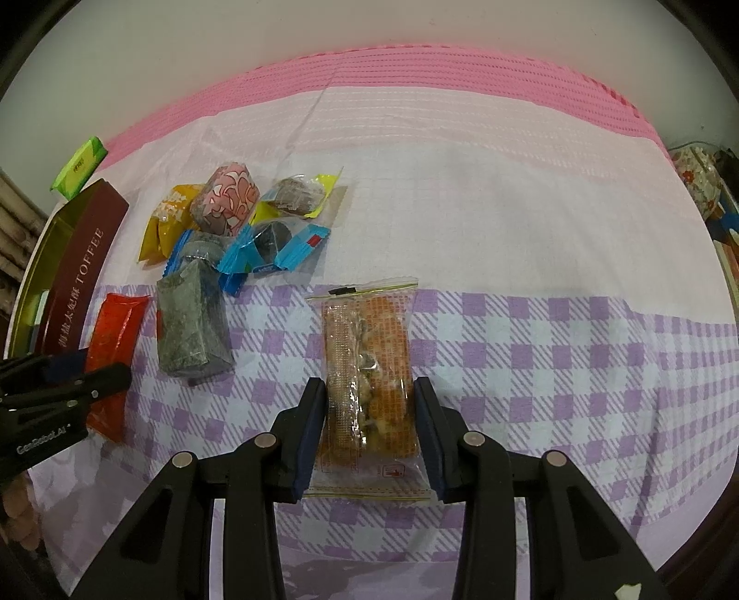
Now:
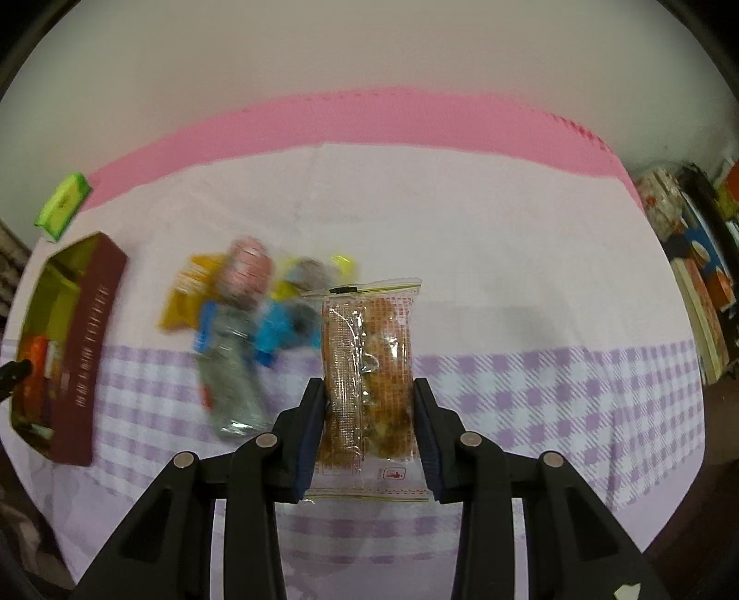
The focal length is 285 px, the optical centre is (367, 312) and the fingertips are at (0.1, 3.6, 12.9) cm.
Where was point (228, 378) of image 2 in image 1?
[183, 302]
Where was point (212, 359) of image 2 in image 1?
[171, 285]
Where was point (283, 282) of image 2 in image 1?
[261, 203]
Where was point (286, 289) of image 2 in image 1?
[262, 210]
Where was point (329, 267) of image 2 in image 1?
[312, 185]
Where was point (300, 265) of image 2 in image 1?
[282, 185]
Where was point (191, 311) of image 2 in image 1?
[166, 239]
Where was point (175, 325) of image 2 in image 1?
[156, 259]
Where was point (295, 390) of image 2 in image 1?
[261, 324]
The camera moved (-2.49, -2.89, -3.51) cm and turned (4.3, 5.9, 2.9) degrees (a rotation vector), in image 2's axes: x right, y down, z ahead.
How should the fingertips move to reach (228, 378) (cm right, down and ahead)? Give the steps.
Match in image 1: (183, 302)
Lens distortion: too large to triangulate
Depth by eye ≈ 14.6 cm
Right of the camera ≈ -7.9 cm
Down from the camera ≈ 3.7 cm
Offset = (right, down, depth) - fingertips = (-7.9, 3.7, 14.6) - (0.1, 3.6, 12.9) = (-8.0, 0.1, 1.7) cm
Would closing now pinch that exact spot? no
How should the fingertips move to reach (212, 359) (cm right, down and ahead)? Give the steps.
Match in image 1: (171, 285)
Lens distortion: too large to triangulate
Depth by eye ≈ 15.1 cm
Right of the camera ≈ -9.3 cm
Down from the camera ≈ 2.8 cm
Offset = (right, down, depth) - fingertips = (-9.3, 2.8, 15.1) - (0.1, 3.6, 12.9) = (-9.4, -0.8, 2.2) cm
Would closing now pinch that exact spot? no
